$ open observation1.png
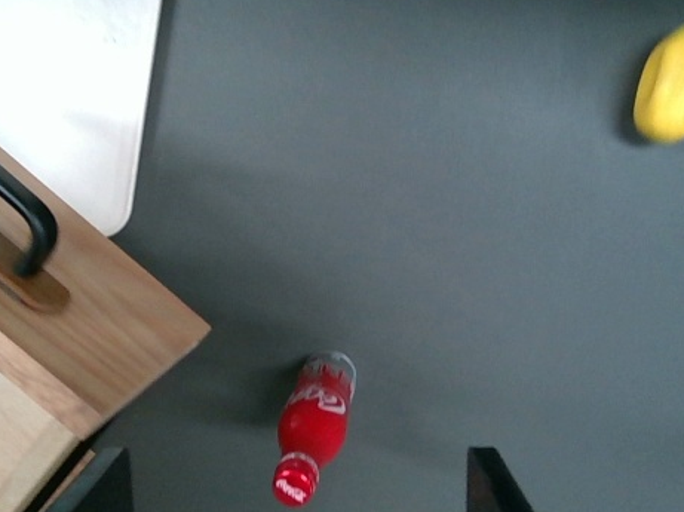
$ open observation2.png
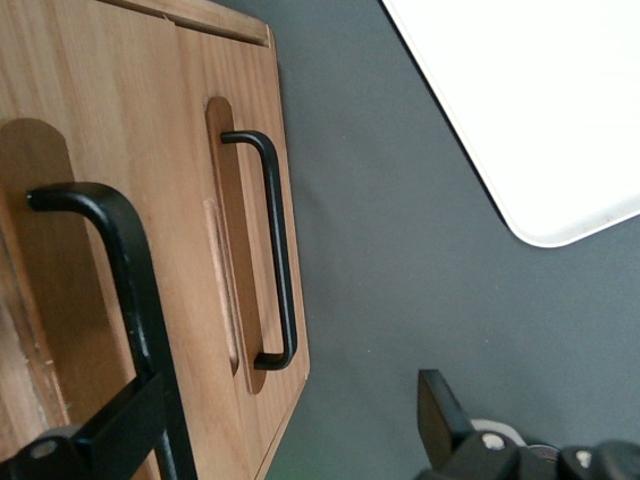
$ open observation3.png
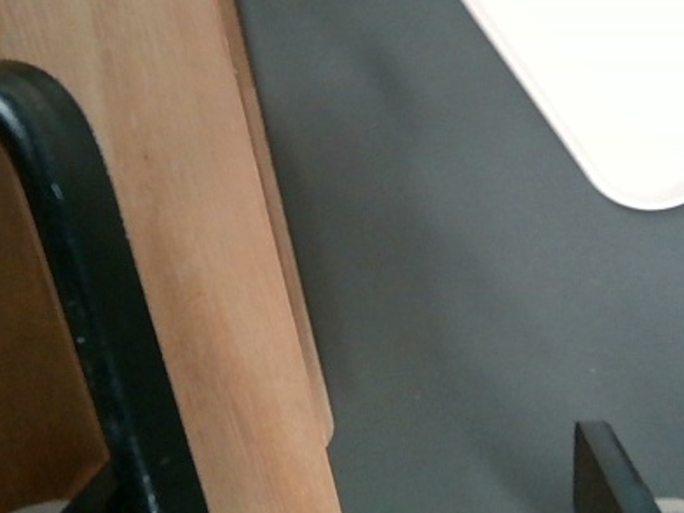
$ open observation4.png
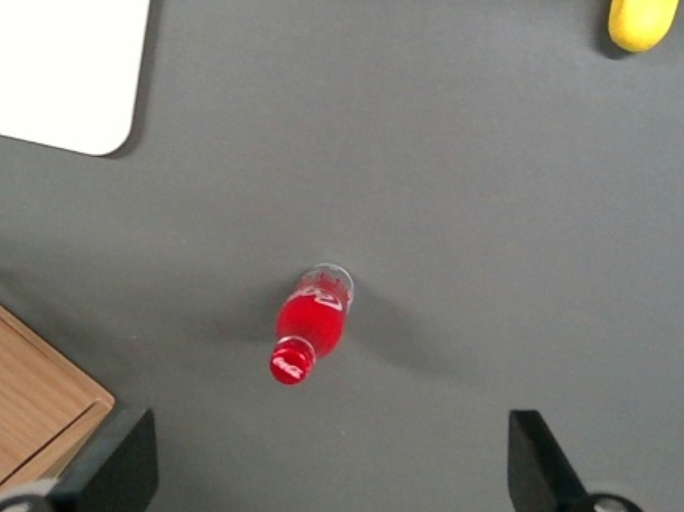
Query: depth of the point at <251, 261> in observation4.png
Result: 593 millimetres.
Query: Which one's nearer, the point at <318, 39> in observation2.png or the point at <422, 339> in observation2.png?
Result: The point at <318, 39> in observation2.png.
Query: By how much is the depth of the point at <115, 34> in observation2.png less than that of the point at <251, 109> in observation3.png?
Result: 227 millimetres.
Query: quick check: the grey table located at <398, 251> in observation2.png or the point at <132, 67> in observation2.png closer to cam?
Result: The point at <132, 67> in observation2.png.
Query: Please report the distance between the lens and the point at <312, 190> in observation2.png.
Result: 410 millimetres.
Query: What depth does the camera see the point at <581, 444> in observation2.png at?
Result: 429 millimetres.
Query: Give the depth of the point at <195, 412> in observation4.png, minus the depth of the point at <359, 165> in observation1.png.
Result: 127 millimetres.
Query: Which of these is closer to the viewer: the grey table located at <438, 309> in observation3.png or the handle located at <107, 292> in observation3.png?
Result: The handle.
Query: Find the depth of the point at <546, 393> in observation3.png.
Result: 402 millimetres.
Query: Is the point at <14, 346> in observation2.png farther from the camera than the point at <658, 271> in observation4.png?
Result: No.
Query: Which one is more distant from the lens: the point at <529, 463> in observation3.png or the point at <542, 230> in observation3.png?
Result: The point at <529, 463> in observation3.png.
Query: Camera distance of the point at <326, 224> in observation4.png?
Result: 578 millimetres.
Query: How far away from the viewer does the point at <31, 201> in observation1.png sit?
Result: 254 millimetres.
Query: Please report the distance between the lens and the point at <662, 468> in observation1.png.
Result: 539 millimetres.
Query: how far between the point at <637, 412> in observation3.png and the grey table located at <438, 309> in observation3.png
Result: 130 millimetres.
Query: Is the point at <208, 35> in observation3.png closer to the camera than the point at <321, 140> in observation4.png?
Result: Yes.
